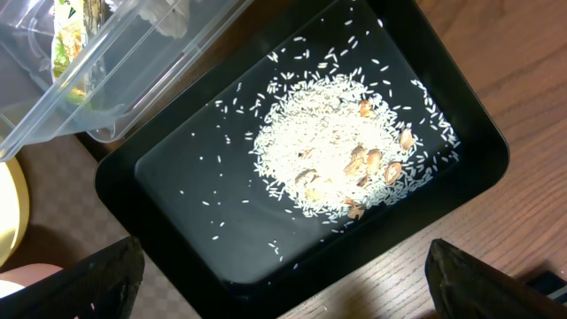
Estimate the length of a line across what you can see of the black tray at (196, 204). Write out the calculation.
Actual span ≈ 19.0 cm
Edges: (229, 57), (364, 264)
Span in pixels = sqrt((364 - 229)^2 + (264 - 57)^2) = 247 px
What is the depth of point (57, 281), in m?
0.07
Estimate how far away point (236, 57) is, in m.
0.22
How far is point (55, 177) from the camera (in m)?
0.27
